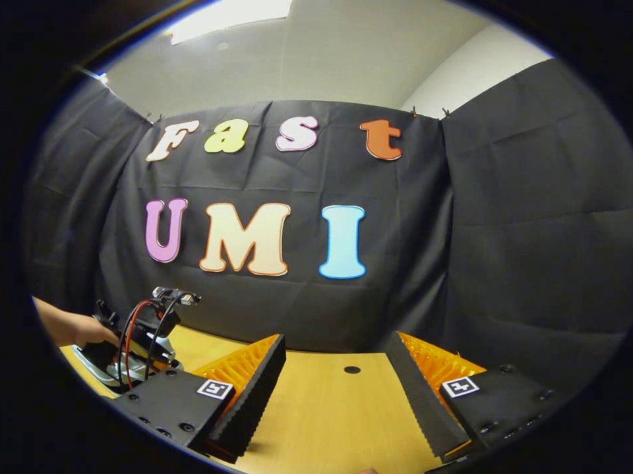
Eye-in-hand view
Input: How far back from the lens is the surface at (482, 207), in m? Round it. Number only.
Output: 0.62
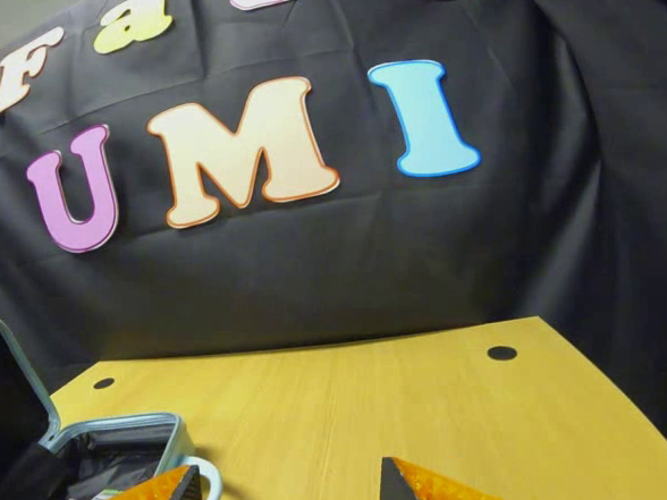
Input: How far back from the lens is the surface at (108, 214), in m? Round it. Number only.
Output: 0.69
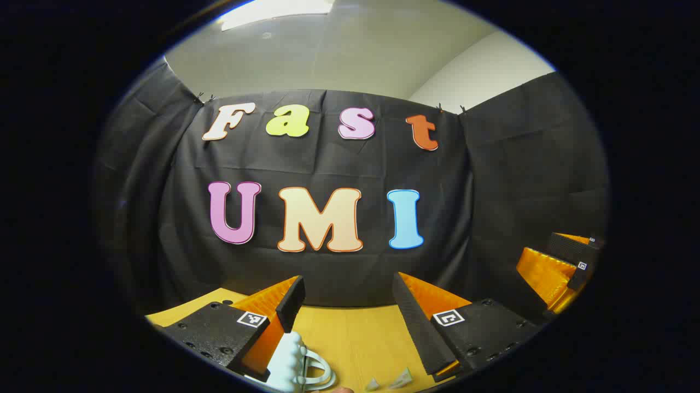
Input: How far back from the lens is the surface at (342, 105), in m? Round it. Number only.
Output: 0.77
